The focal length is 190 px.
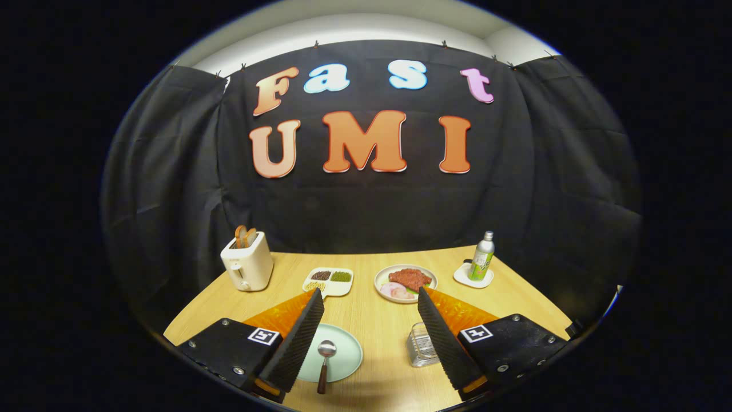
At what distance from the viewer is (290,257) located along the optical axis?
730mm

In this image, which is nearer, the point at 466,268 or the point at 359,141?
the point at 466,268

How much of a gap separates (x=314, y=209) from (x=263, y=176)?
1.008 feet

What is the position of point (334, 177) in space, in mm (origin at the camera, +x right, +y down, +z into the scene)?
(-149, -170, 750)

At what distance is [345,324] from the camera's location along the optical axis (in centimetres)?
38.3

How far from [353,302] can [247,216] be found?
75.2cm

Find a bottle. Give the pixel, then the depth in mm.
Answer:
(481, 256), 458 mm

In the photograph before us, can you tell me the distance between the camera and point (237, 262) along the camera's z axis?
1.395ft

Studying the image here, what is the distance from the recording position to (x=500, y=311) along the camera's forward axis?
0.34m

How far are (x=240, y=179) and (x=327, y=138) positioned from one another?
505 millimetres

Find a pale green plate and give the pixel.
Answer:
(346, 357)

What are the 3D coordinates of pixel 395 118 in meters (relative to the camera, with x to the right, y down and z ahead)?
(0.100, -0.452, 0.676)

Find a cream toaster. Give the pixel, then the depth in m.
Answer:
(249,264), 0.443 m

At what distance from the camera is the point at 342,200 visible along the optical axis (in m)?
0.78

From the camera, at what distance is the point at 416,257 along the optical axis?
0.72 meters

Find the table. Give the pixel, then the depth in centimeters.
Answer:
(372, 320), 39.5 centimeters

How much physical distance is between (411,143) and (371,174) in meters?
0.23

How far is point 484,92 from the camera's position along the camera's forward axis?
24.28 inches

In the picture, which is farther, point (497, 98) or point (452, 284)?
point (497, 98)

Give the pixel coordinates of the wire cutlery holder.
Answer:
(420, 345)

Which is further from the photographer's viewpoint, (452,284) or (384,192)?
(384,192)

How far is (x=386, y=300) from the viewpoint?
1.565 ft
